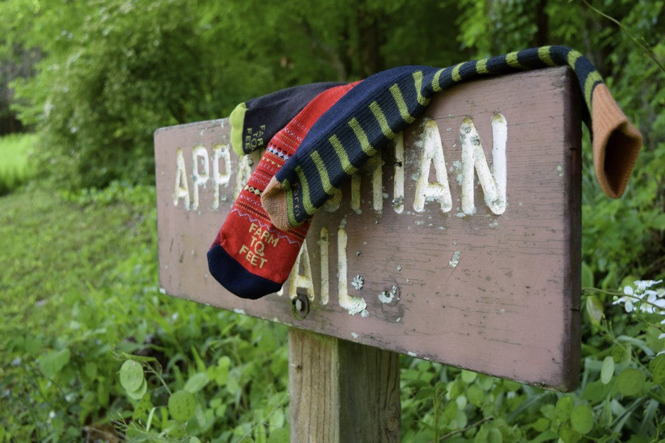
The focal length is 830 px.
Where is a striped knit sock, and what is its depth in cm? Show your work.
Position in the image: (410, 102)
Edge pixels: (272, 178), (610, 96)
Size in pixels = √((610 - 272)² + (178 - 96)²) = 348 px
Real size ≈ 32.2 cm
Distance from the camera = focal length × real size / size in pixels = 830 × 32.2 / 348 = 76.8 cm
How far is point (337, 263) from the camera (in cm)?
84.4
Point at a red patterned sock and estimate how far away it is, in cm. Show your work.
Position in the image: (251, 227)
Edge pixels: (236, 293), (323, 91)
Size in pixels = √((323 - 236)² + (293 - 91)²) = 220 px
Real size ≈ 22.2 cm
Distance from the camera = focal length × real size / size in pixels = 830 × 22.2 / 220 = 83.8 cm
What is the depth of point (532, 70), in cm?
69.1
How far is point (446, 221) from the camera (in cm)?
74.6
